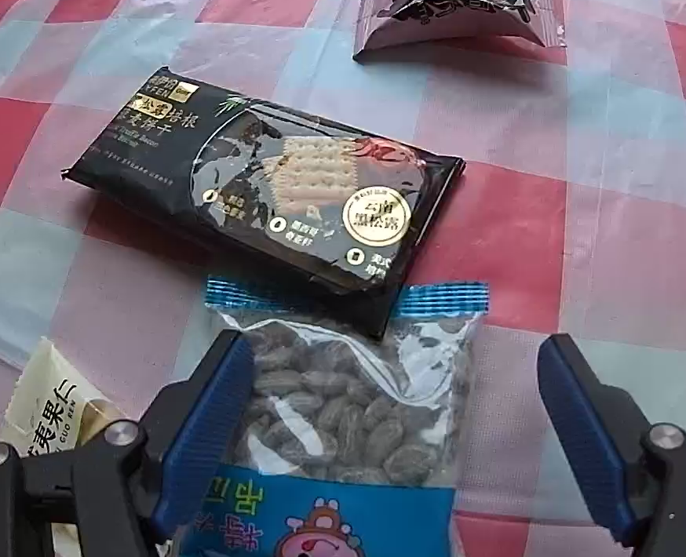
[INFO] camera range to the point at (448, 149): 6 in
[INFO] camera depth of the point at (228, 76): 7 in
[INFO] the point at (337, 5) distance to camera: 7 in
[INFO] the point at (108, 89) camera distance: 7 in
